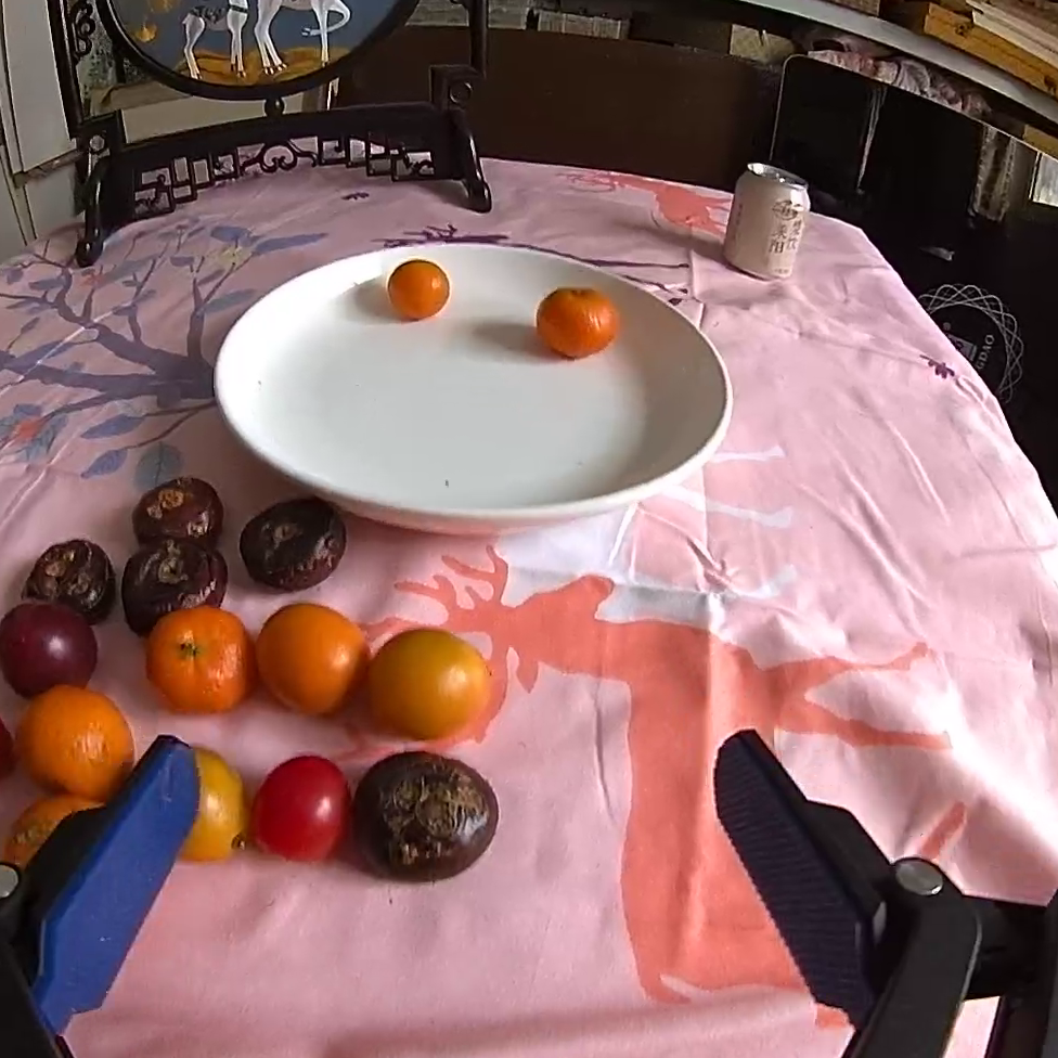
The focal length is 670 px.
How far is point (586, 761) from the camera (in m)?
0.208
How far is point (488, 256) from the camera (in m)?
0.399
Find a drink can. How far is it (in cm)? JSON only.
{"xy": [769, 213], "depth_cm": 43.8}
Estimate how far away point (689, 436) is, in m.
0.288
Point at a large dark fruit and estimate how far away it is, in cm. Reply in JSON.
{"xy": [425, 814], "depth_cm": 17.5}
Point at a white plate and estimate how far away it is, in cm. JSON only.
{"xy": [449, 423], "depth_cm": 31.7}
